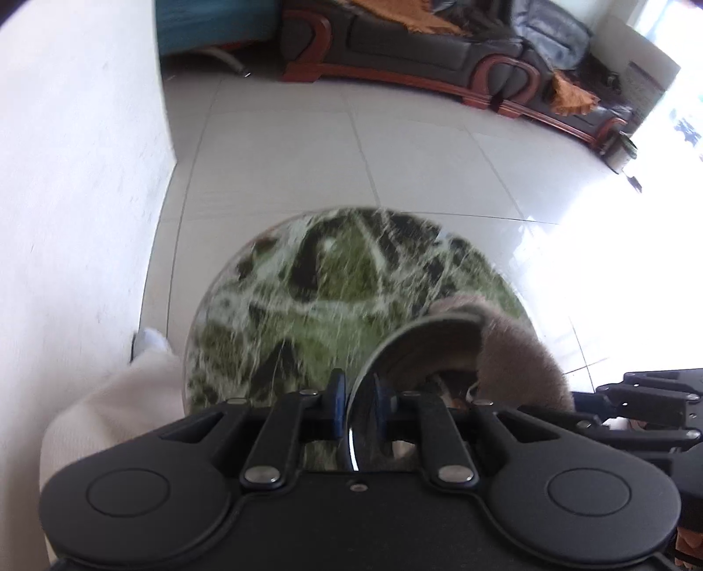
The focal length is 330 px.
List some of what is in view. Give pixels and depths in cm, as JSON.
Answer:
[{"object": "bowl", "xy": [422, 347], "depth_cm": 15.9}, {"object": "white sleeve", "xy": [110, 404], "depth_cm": 23.8}, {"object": "cloth", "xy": [519, 360], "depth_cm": 16.0}]

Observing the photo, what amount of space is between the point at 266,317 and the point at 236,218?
78.5 cm

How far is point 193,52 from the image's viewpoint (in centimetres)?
127.6

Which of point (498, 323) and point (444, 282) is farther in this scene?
point (444, 282)

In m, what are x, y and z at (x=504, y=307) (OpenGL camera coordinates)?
(0.133, -0.005, -0.281)

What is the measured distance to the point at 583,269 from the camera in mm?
1154

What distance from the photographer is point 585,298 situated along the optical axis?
1.078 metres

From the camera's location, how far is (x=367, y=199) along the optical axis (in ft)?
3.443

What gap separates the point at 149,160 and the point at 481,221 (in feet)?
3.704

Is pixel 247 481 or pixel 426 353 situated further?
pixel 426 353

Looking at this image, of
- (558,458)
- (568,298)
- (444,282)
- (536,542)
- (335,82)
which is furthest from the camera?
(335,82)

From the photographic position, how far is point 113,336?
1.771 feet

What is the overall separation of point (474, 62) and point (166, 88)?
1.656 metres

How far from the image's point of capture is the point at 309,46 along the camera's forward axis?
1.222 m

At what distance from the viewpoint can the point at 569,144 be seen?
1824 millimetres

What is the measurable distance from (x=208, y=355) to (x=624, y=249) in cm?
196.9

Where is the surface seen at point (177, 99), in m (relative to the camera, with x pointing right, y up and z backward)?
(-0.879, 0.978, -1.169)

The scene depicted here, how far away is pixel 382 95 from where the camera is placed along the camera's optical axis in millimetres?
1463
